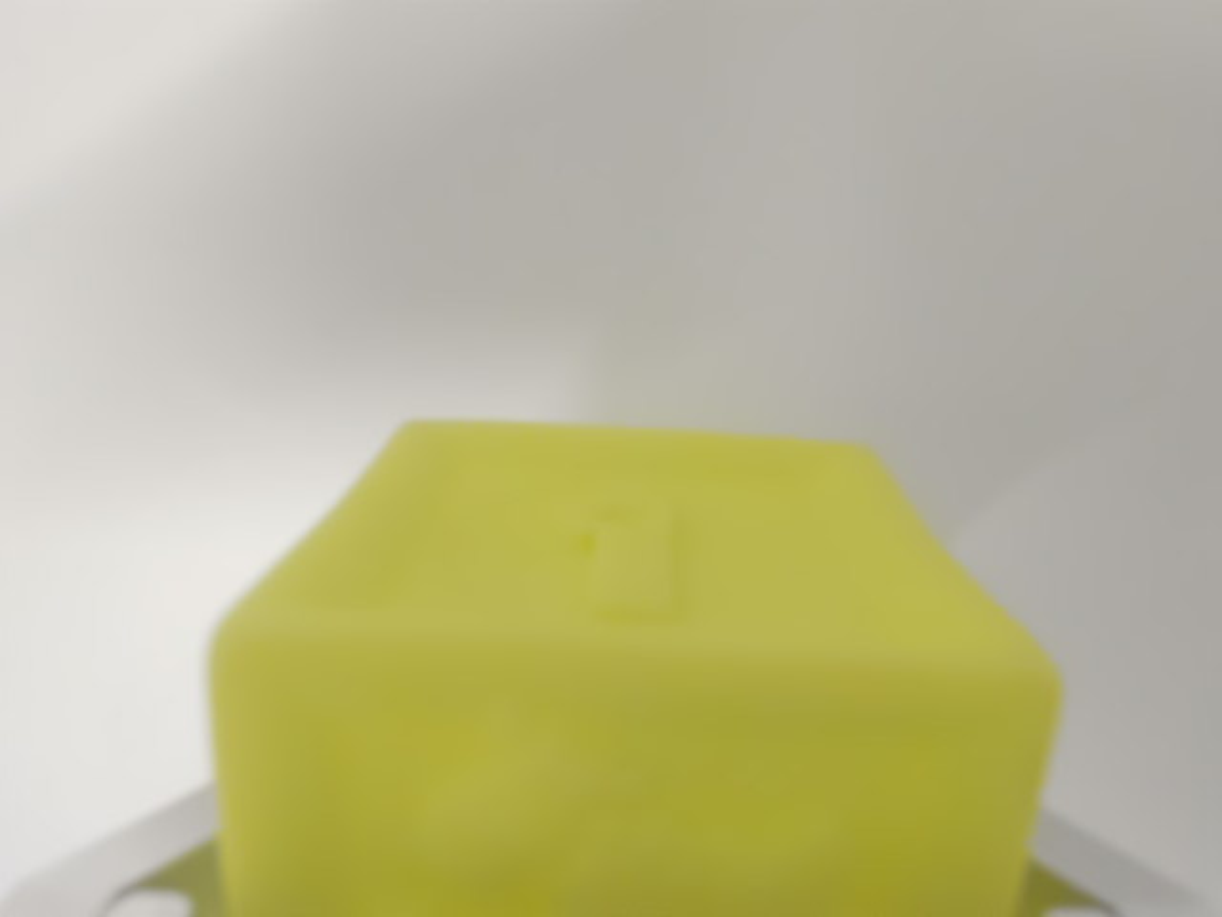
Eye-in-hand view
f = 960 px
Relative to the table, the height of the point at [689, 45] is 0 mm.
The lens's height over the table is 141 mm.
